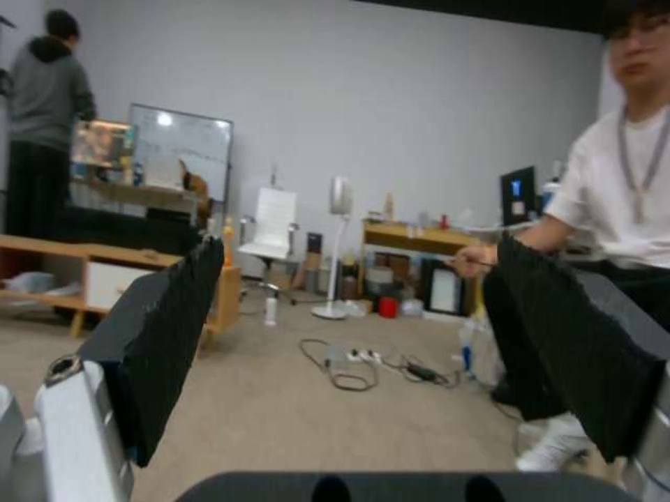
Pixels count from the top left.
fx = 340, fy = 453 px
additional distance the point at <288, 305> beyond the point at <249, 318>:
68 cm.
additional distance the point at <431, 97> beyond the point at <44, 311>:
246 cm.
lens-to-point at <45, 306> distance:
222 cm.
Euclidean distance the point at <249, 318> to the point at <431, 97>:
341 cm.
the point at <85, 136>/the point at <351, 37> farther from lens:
The point at <351, 37>.
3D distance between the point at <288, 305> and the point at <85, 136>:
219 cm.
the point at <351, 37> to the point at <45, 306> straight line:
409 cm.
